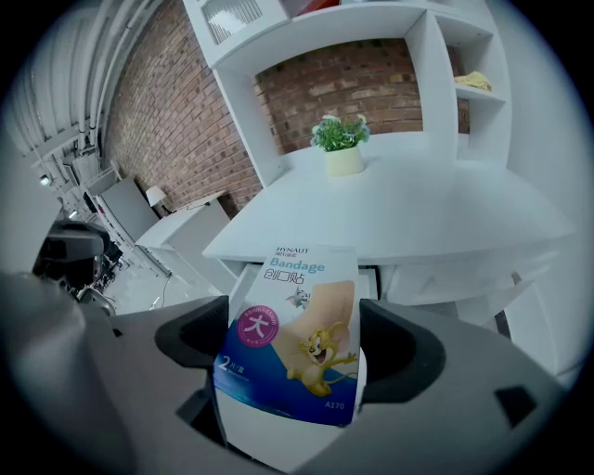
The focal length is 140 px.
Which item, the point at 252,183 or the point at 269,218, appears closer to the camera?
the point at 269,218

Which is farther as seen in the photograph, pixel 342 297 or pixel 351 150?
pixel 351 150

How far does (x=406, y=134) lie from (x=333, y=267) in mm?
726

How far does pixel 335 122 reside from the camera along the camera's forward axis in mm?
334

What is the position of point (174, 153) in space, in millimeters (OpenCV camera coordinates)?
(-1030, -678, 892)

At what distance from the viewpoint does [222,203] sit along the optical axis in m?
1.135

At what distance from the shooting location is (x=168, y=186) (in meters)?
1.194

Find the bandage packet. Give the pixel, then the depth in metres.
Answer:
(292,335), 0.081 metres

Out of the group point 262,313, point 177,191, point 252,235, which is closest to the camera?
point 262,313

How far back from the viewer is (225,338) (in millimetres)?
81

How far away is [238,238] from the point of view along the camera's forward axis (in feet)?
1.006

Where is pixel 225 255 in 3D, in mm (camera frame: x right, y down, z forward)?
(-146, 50, 276)

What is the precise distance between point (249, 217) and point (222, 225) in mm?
733

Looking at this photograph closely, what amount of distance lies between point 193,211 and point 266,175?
633mm

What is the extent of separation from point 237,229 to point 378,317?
347 mm

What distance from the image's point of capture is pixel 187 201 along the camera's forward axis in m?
1.261

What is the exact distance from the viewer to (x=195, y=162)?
91.6cm

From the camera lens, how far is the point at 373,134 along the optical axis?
1.776ft
